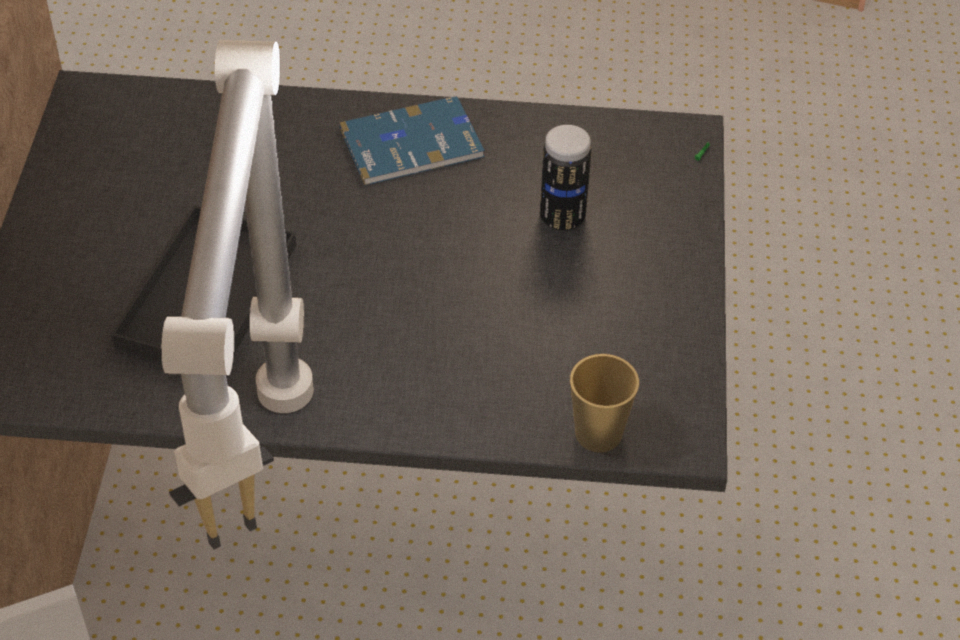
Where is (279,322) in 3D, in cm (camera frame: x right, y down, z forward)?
(-24.3, 0.3, 207.4)

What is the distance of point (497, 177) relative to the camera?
2.474 metres

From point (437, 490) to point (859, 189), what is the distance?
3.788ft

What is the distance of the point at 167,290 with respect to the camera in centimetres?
231.9

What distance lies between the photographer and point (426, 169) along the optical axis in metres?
2.481

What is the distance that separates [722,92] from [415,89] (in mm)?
671

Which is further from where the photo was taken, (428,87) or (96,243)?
(428,87)

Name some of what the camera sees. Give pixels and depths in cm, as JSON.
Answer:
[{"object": "book", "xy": [411, 140], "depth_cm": 250.3}, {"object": "cup", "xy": [606, 390], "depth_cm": 215.8}]

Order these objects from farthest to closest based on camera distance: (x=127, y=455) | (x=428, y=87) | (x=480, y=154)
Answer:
(x=428, y=87)
(x=127, y=455)
(x=480, y=154)

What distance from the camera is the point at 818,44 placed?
3.846 m

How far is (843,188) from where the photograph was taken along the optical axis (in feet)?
11.641

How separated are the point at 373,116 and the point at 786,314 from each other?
1126 mm

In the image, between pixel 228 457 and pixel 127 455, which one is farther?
pixel 127 455

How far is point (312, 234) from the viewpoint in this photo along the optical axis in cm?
239.5

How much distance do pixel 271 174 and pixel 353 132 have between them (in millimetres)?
634

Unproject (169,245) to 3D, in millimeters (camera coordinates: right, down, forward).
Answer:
(-426, -102, 2342)

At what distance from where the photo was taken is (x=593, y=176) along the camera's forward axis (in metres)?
2.478

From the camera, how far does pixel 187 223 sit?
2.378m
